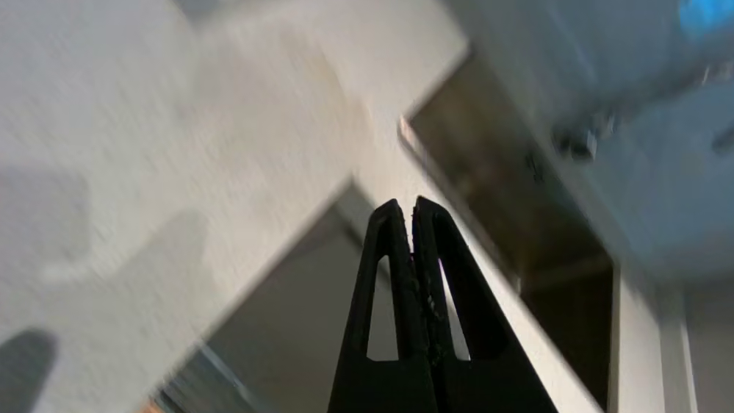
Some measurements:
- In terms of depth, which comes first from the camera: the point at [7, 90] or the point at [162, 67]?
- the point at [7, 90]
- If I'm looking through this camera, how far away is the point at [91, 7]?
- 0.251 m
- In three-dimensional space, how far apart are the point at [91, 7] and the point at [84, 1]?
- 0.004 m
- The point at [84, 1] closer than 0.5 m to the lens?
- yes
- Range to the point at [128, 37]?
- 0.260 m
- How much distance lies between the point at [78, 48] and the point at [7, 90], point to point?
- 0.040 m
